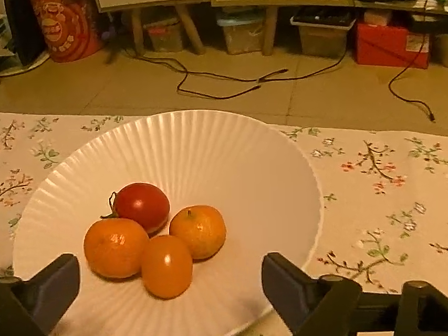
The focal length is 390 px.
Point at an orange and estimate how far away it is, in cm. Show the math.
Location: (113, 244)
Opposite edges: (116, 218), (116, 278)
Apparent span = 278 − 218 = 60 px
Actual span ≈ 3.9 cm
Depth = focal length × actual span / apparent span = 390 × 3.9 / 60 = 25.4 cm
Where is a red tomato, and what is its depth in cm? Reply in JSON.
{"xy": [139, 202], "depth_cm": 27.2}
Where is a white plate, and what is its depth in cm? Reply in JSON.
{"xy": [236, 164], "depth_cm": 29.6}
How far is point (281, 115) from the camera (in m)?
0.94
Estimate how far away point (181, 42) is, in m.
1.28
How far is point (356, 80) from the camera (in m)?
0.97
